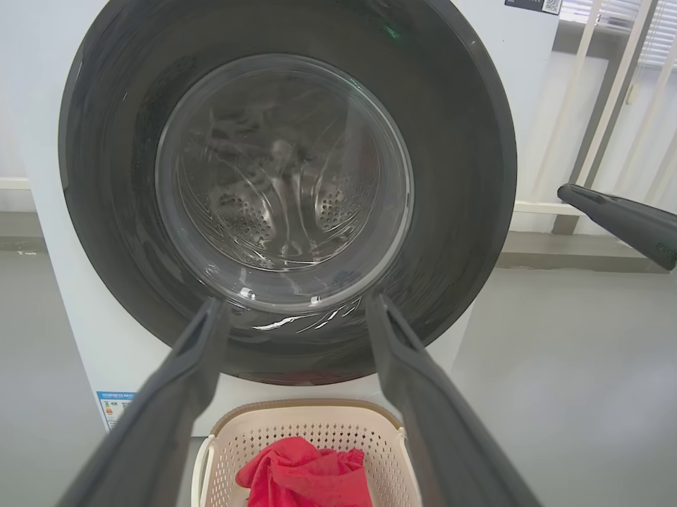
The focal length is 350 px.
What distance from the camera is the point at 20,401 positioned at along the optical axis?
1.807 feet

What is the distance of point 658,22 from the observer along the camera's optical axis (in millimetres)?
1177

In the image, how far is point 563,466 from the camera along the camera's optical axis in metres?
0.687

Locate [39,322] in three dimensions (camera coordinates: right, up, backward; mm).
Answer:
(-707, -164, -726)

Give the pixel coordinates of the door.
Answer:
(104, 177)

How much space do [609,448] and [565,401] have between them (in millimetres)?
135

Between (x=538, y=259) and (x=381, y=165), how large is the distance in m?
1.334

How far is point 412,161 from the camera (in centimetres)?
44.3

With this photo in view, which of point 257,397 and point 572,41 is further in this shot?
point 572,41

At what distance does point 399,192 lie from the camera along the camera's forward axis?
467 millimetres

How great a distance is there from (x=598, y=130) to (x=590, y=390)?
944 millimetres

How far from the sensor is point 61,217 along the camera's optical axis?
1.251 feet

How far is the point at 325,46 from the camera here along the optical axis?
0.368 meters

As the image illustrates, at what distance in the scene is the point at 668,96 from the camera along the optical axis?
1271 millimetres

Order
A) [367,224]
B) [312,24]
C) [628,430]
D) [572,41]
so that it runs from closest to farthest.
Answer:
[312,24]
[367,224]
[628,430]
[572,41]

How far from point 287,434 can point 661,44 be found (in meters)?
1.703

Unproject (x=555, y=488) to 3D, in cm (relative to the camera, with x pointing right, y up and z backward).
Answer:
(41.1, -44.5, -63.4)

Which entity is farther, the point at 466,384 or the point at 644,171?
the point at 644,171
